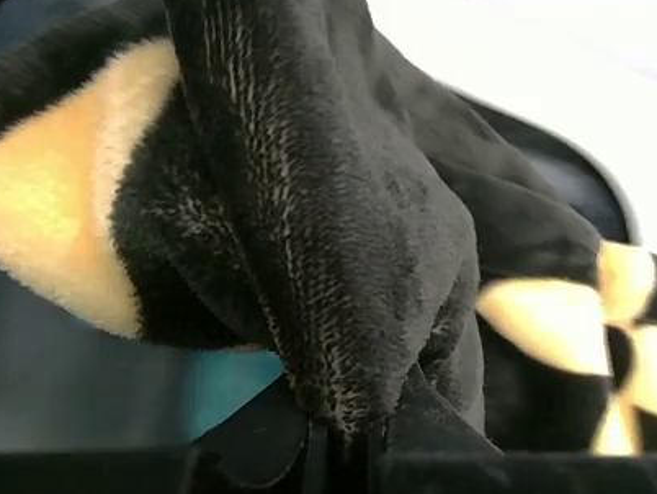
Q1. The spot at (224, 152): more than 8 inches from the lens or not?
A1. no

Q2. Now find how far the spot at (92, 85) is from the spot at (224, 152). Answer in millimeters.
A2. The distance is about 32 millimeters.

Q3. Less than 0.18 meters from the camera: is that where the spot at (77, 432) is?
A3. no

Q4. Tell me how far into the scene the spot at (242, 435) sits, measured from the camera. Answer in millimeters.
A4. Somewhere near 83 millimeters.

